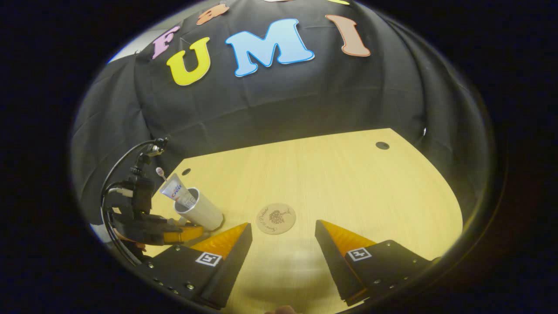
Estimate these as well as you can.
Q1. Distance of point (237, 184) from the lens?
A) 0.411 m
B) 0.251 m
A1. A

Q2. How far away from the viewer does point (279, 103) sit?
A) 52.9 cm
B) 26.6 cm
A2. A

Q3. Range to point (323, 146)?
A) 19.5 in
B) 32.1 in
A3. A

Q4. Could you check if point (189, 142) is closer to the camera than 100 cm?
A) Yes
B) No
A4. A

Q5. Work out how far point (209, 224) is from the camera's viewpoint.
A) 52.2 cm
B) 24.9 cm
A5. B

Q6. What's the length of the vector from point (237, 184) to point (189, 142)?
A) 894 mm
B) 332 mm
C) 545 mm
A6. C

